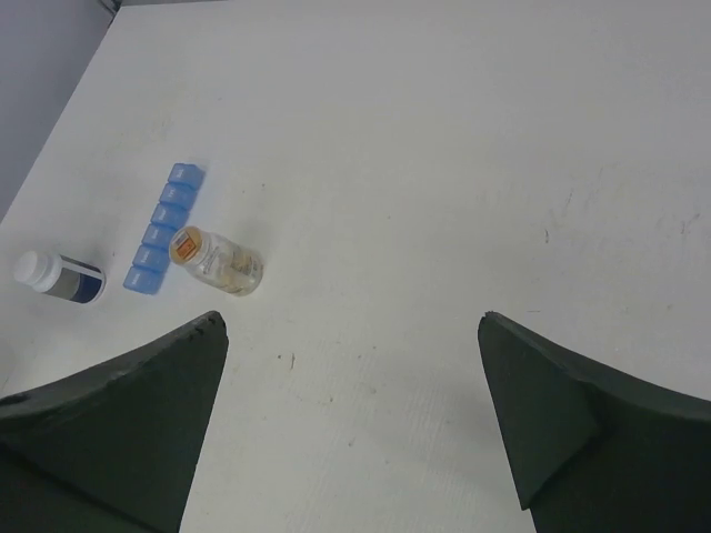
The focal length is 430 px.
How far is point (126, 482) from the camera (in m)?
0.085
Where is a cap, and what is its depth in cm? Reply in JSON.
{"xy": [33, 267], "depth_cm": 48.9}
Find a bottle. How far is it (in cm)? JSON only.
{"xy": [213, 260], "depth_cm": 41.3}
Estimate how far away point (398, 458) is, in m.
0.365
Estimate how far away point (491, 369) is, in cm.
13.8
